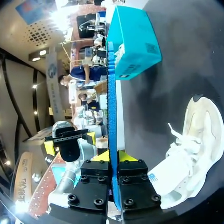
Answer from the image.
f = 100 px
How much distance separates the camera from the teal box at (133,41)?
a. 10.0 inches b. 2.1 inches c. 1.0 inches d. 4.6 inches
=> a. 10.0 inches
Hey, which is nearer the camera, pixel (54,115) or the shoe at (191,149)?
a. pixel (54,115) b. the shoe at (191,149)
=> b. the shoe at (191,149)
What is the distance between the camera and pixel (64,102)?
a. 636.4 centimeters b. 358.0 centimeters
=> a. 636.4 centimeters
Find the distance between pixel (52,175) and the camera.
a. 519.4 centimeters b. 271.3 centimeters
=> b. 271.3 centimeters
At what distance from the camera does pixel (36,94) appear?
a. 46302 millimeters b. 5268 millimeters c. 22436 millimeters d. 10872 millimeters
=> b. 5268 millimeters
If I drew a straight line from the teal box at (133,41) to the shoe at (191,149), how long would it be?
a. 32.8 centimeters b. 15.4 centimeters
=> a. 32.8 centimeters
